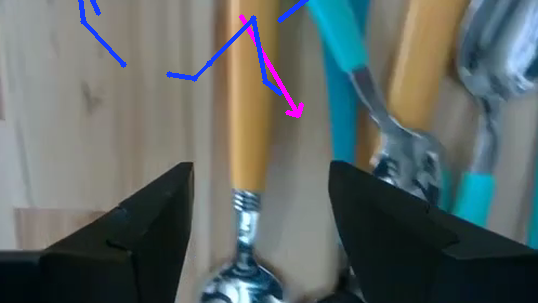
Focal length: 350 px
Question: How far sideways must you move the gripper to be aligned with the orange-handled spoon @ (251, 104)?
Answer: Left: 0.3 centimetres

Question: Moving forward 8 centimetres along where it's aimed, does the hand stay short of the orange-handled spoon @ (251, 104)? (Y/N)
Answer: N

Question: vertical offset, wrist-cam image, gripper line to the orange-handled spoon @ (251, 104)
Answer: Up: 1.2 centimetres

